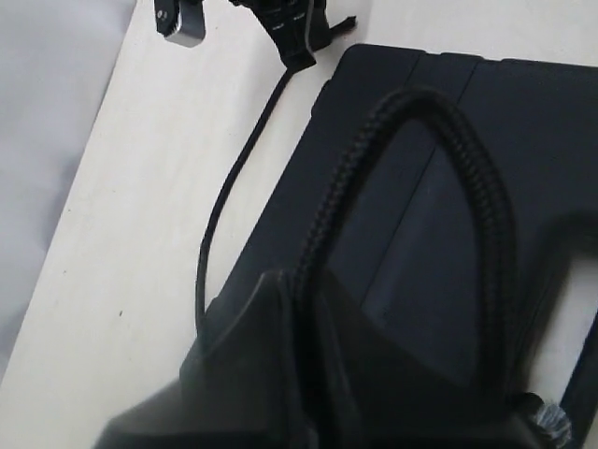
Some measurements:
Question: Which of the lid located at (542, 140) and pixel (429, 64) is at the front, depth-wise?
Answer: lid located at (542, 140)

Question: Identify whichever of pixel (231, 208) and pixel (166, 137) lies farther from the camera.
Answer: pixel (166, 137)

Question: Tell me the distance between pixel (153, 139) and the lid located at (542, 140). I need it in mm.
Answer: 390

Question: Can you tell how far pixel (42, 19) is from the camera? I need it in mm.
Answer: 521

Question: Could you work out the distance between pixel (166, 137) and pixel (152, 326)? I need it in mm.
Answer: 202

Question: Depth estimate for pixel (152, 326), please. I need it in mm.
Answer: 406

